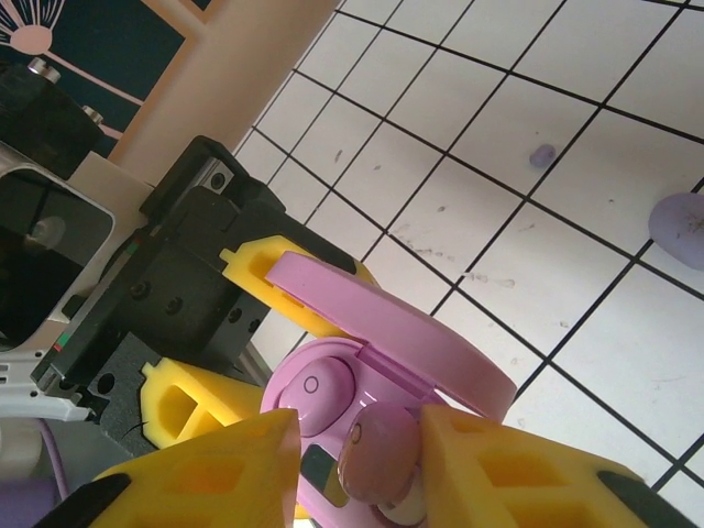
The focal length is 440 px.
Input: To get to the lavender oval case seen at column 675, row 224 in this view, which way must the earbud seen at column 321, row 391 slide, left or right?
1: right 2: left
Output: 1
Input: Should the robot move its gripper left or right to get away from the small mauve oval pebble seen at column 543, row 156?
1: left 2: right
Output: 1
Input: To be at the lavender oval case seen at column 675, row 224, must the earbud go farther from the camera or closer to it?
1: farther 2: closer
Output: 1
